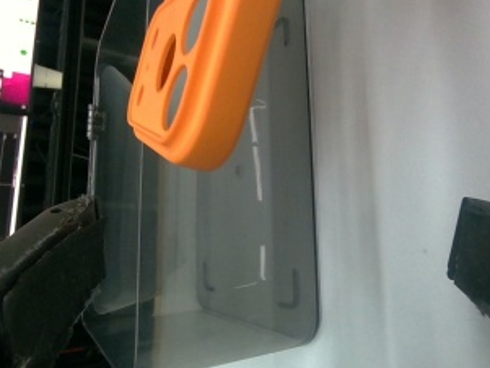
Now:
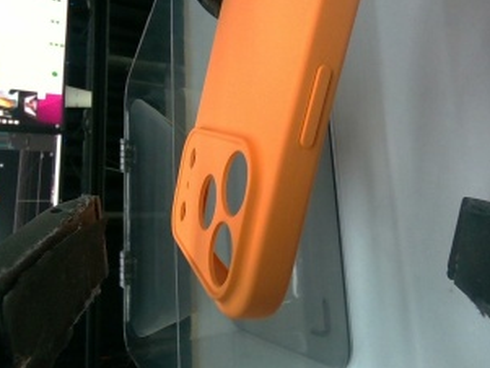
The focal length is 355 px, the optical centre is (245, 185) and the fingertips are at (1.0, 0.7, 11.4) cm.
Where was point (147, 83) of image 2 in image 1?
[120, 55]
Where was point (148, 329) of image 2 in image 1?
[109, 306]
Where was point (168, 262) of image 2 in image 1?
[133, 243]
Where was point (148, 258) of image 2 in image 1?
[114, 240]
